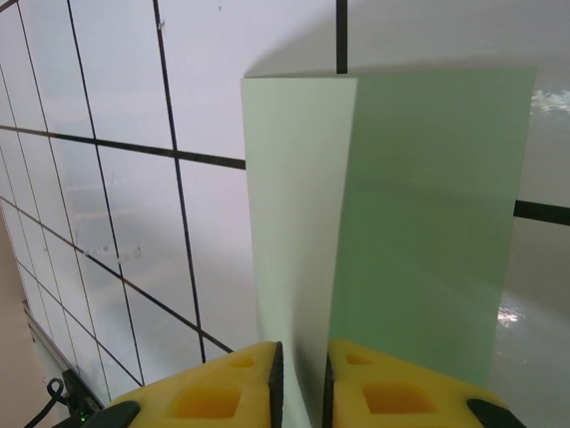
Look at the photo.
1. Does the spot at pixel x=206, y=369 sit beyond the 100 mm mark from the camera? Yes or no?
No.
2. What's the distance to the spot at pixel x=520, y=316 from the camera position in mm?
96
3. Give an estimate of the distance between the spot at pixel x=548, y=263 and the spot at pixel x=206, y=369. Report lengths in mm.
79
4. I want to know how far the spot at pixel x=232, y=369 is from the camera. Report lengths in mm.
75
